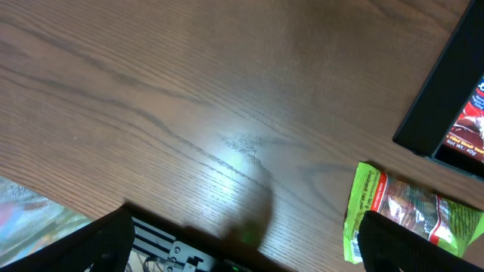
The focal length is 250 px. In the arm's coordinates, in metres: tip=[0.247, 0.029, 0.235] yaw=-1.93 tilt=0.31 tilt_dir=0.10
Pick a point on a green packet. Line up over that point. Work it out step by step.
Green packet: pixel (441, 219)
Where the gripper would land: (268, 128)
Error right in the picture ≈ 0.211 m
Error up in the picture ≈ -0.098 m
Picture right, in the arm's axes = (cos(yaw), sin(yaw)) = (cos(-1.93), sin(-1.93)) = (-0.352, -0.936)
Picture up, in the arm's axes = (-sin(yaw), cos(yaw)) = (0.936, -0.352)
Move = error right * picture right + error up * picture up = 0.211 * (-0.352, -0.936) + (-0.098) * (0.936, -0.352) = (-0.166, -0.163) m
New position = tip + move = (0.247, 0.029) + (-0.166, -0.163) = (0.081, -0.134) m
Distance to move = sqrt((-0.166)^2 + (-0.163)^2) = 0.233 m
Lined up before moving (within 0.02 m)? 0.233 >= 0.02, so no
